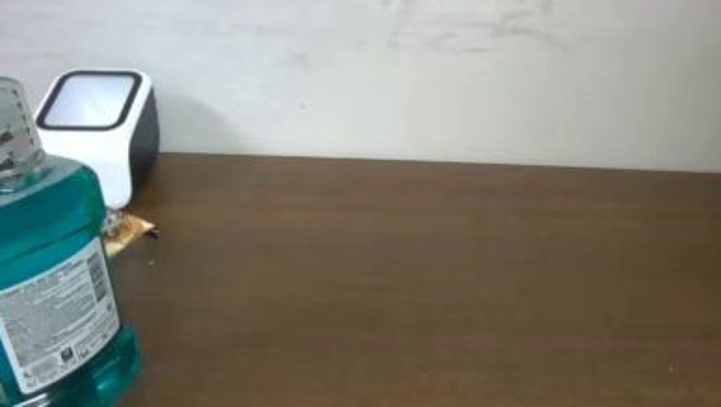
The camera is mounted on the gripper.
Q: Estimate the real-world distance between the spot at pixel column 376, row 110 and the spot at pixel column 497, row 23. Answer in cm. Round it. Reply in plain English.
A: The straight-line distance between the spot at pixel column 376, row 110 and the spot at pixel column 497, row 23 is 15 centimetres.
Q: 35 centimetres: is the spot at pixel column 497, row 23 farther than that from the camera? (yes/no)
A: yes
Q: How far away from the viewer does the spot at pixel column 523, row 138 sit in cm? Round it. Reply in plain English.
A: Seen from the camera, the spot at pixel column 523, row 138 lies at a depth of 63 centimetres.
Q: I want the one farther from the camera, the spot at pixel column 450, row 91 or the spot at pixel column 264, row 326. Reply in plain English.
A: Checking the spot at pixel column 450, row 91 against the spot at pixel column 264, row 326, the farther from the camera turns out to be the spot at pixel column 450, row 91.
